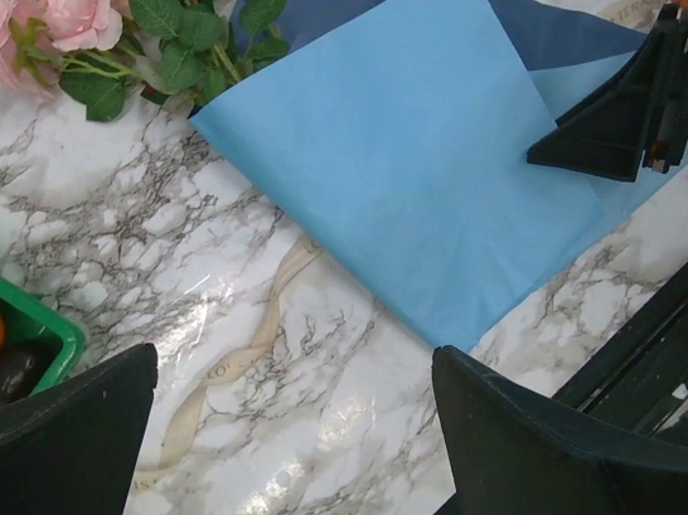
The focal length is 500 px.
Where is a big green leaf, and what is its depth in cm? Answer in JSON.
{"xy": [101, 92], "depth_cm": 41.7}
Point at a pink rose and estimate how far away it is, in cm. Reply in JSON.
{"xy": [81, 19], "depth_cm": 37.4}
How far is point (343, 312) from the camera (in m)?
0.451
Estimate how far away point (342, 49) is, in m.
0.390
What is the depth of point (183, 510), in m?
0.435
